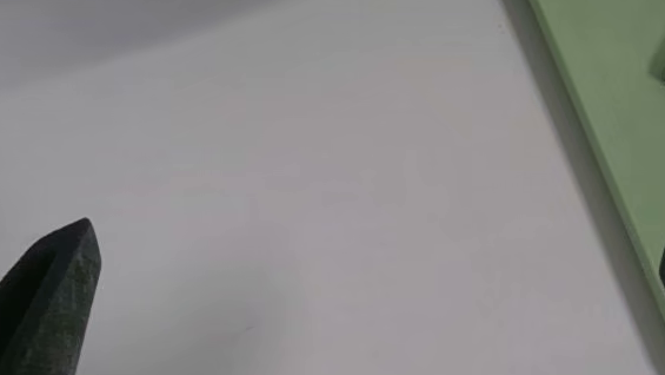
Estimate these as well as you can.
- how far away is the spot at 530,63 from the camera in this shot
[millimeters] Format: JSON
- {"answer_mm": 310}
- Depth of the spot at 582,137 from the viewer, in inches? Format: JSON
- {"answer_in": 11.8}
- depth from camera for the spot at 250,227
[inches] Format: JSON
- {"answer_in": 11.5}
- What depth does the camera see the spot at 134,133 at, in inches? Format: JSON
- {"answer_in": 12.0}
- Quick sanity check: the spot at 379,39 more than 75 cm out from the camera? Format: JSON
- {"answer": false}
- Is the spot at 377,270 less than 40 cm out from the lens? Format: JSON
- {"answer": true}
